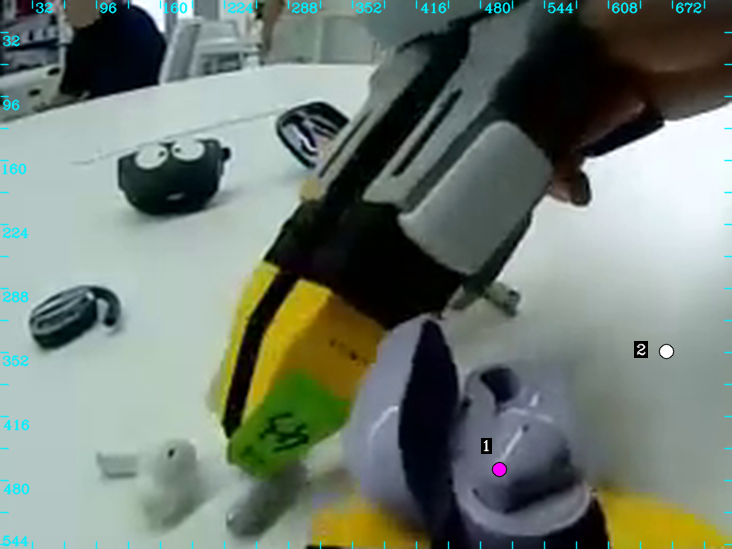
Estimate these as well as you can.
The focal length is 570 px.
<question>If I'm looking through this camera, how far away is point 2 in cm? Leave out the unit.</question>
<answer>17.2</answer>
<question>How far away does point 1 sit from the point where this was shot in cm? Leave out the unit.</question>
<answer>8.4</answer>
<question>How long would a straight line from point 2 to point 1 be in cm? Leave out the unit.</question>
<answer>11.8</answer>
